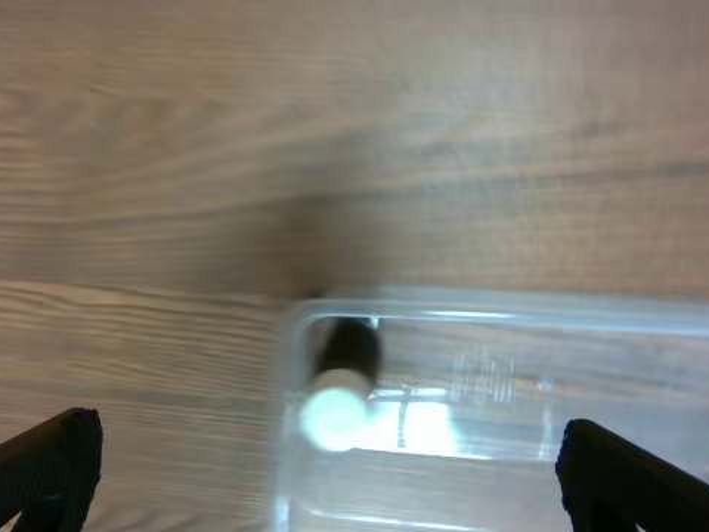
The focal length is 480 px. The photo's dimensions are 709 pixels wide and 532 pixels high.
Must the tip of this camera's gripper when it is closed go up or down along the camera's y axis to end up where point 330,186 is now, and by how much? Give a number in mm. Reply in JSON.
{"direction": "up", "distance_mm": 83}

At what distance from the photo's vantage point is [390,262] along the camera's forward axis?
1.001 feet

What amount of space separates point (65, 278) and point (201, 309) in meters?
0.094

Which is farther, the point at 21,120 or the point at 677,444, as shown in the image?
the point at 677,444

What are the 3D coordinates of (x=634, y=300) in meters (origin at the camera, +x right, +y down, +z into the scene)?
(0.174, 0.022, 0.307)

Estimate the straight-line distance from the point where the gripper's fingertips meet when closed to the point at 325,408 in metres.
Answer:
0.106

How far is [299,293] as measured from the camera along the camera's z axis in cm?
30.8

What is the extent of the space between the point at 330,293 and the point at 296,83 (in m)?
0.131

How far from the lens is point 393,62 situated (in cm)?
28.8

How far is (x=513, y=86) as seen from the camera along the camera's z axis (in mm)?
289

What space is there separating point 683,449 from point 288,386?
0.856ft

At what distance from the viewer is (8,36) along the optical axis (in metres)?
0.287

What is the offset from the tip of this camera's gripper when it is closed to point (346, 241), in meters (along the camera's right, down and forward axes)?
(0.001, -0.049, 0.208)

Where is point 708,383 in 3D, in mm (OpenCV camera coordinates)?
(224, 75, 314)

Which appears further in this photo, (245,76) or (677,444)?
(677,444)

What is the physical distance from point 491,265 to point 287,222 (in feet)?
0.428

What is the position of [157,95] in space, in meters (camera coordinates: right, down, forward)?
(-0.123, -0.106, 0.291)

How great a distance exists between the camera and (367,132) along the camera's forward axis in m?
0.294

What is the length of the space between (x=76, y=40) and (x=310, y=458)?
309 millimetres

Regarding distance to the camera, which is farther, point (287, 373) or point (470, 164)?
point (287, 373)

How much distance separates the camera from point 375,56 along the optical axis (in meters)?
0.287

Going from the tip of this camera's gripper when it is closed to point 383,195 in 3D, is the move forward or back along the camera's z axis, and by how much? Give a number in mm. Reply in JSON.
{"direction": "forward", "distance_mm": 204}

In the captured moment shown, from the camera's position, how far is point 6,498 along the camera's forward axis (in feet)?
0.217

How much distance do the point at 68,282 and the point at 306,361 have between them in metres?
0.167

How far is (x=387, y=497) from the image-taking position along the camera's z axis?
1.077ft
